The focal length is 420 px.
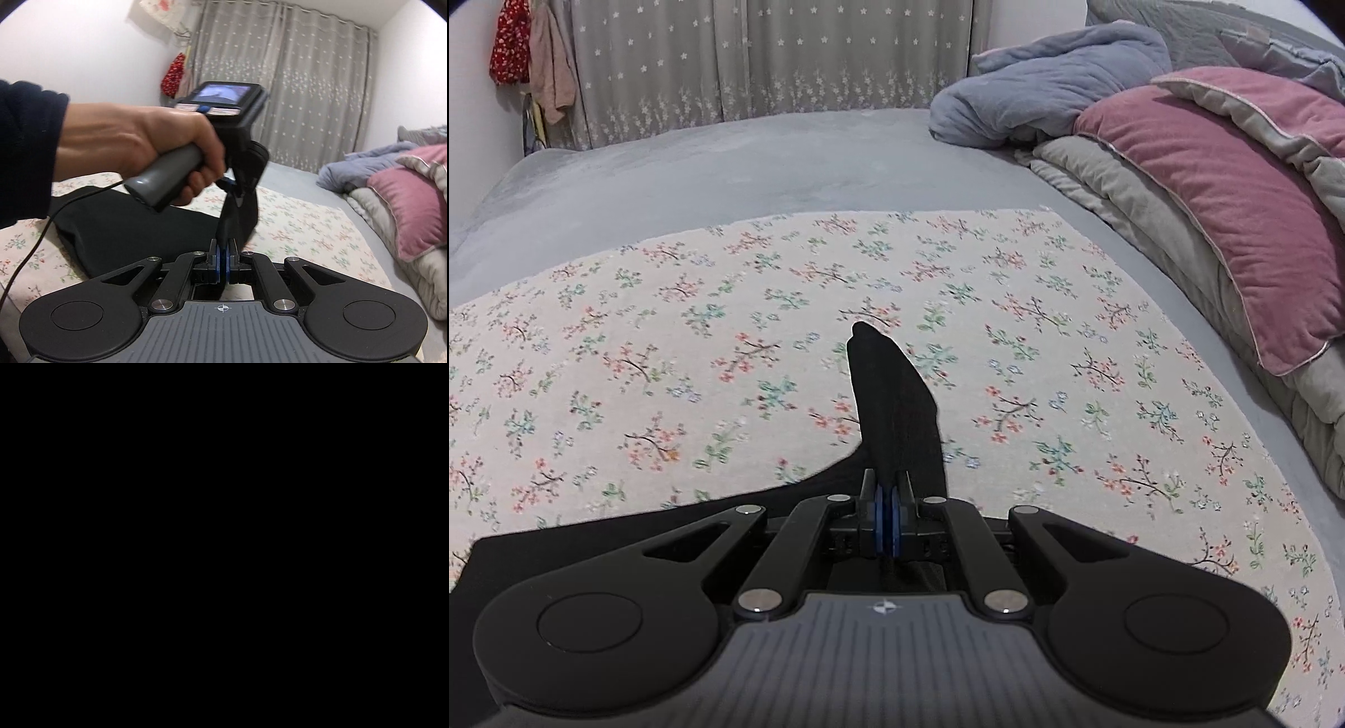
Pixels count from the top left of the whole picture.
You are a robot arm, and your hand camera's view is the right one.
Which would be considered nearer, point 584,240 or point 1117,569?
point 1117,569

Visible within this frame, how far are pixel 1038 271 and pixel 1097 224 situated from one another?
0.690 ft

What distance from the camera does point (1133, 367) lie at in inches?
12.98

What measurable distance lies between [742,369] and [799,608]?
10.67 inches

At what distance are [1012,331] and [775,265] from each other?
0.805 feet

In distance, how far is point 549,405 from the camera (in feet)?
0.901

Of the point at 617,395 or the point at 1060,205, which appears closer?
the point at 617,395

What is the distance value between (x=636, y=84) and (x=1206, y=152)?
6.941 ft

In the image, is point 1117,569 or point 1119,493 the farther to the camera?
point 1119,493

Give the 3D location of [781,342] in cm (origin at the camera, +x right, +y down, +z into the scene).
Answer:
(-8.2, -3.9, 32.6)

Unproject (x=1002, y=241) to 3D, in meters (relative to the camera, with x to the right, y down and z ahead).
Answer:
(0.142, -0.179, 0.471)

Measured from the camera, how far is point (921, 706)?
41 mm

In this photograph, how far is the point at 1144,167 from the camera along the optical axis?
0.433m

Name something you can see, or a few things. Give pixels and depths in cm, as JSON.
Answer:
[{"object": "flowered sheet", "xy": [673, 313], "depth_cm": 35.0}]

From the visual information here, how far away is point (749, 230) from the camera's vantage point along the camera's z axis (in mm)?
456

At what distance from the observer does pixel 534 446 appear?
9.81 inches

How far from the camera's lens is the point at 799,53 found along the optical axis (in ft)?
4.613

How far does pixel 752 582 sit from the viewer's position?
2.53 inches
